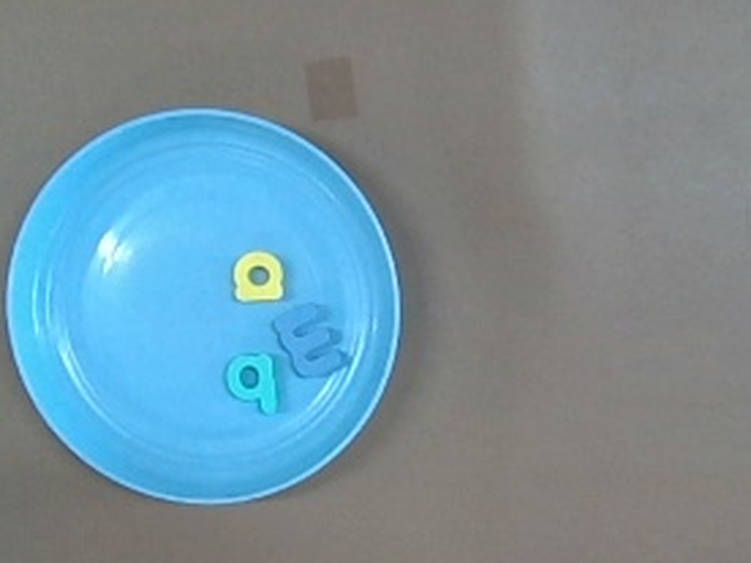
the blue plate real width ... 0.198 m.
